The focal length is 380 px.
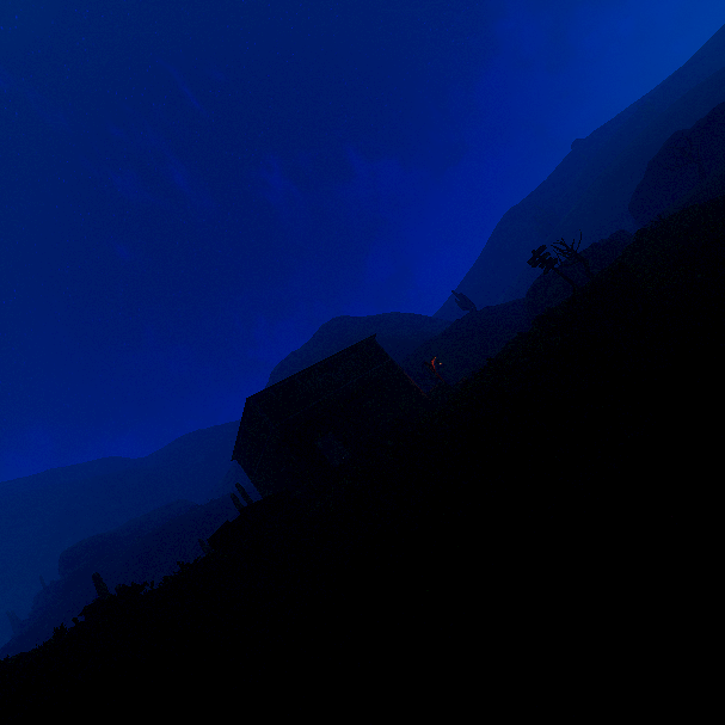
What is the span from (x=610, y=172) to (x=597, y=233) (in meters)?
9.61

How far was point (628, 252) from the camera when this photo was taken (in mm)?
18124

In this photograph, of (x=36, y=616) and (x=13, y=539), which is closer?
(x=36, y=616)

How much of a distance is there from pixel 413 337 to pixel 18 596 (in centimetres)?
7626

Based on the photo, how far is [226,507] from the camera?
47625mm

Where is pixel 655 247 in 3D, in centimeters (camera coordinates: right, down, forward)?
(1200, -470, 1584)

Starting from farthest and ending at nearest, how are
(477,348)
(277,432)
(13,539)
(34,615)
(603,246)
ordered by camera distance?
(13,539) → (34,615) → (477,348) → (603,246) → (277,432)

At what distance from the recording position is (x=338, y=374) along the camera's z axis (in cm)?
2413

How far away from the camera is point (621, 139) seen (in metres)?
73.2

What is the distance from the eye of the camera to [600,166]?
7576 centimetres

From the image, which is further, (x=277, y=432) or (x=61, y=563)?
(x=61, y=563)

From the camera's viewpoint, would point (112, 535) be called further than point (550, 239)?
No

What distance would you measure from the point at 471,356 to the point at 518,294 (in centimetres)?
4129

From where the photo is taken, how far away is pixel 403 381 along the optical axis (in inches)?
1013

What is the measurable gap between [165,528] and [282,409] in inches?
1380

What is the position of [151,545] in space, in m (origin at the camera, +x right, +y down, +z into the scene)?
(-23.95, 20.69, 43.08)

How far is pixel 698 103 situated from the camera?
51706mm

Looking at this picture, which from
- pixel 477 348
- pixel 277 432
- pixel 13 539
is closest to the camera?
pixel 277 432

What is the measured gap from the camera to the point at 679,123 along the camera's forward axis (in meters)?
52.4

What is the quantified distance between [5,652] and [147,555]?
54.6 ft

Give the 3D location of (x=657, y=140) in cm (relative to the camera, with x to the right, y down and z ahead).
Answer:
(4126, -3109, 5384)

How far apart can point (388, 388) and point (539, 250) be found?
11975 millimetres

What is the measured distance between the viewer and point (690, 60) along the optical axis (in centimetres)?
7286
